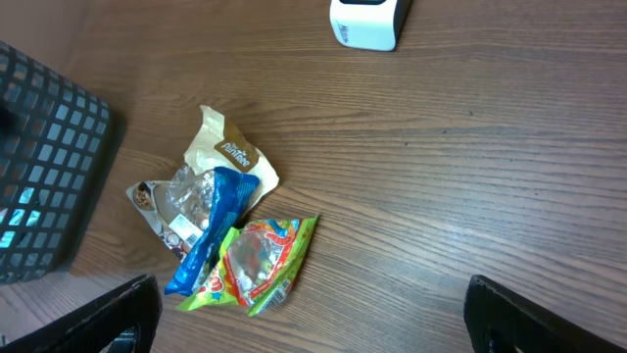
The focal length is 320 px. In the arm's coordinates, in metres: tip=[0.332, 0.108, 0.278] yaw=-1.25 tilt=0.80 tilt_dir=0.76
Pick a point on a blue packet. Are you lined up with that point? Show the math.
Blue packet: at (236, 184)
Where the gripper would land if lowered straight down: (415, 273)
Offset right in the picture: about -0.230 m
Offset up in the picture: about 0.116 m
Picture right, in the arm's axes = (cos(yaw), sin(yaw)) = (cos(-1.25), sin(-1.25)) = (0.315, -0.949)
Picture up, in the arm's axes = (-sin(yaw), cos(yaw)) = (0.949, 0.315)
Move = offset right * picture right + offset up * picture up = -0.230 * (0.315, -0.949) + 0.116 * (0.949, 0.315) = (0.038, 0.255) m
Goal = tip + move = (0.332, 0.108) + (0.038, 0.255) = (0.370, 0.363) m
Length of the move = sqrt(0.038^2 + 0.255^2) = 0.258 m
Lined up (within 0.02 m)? 0.258 >= 0.02, so no
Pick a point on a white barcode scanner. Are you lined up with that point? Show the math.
White barcode scanner: at (366, 20)
Where the gripper would land if lowered straight down: (415, 273)
Offset right in the picture: about -0.028 m
Offset up in the picture: about 0.302 m
Picture right, in the arm's axes = (cos(yaw), sin(yaw)) = (cos(-1.25), sin(-1.25)) = (0.315, -0.949)
Picture up, in the arm's axes = (-sin(yaw), cos(yaw)) = (0.949, 0.315)
Move = offset right * picture right + offset up * picture up = -0.028 * (0.315, -0.949) + 0.302 * (0.949, 0.315) = (0.278, 0.122) m
Goal = tip + move = (0.332, 0.108) + (0.278, 0.122) = (0.610, 0.230) m
Length of the move = sqrt(0.278^2 + 0.122^2) = 0.304 m
Lined up (within 0.02 m)? 0.304 >= 0.02, so no
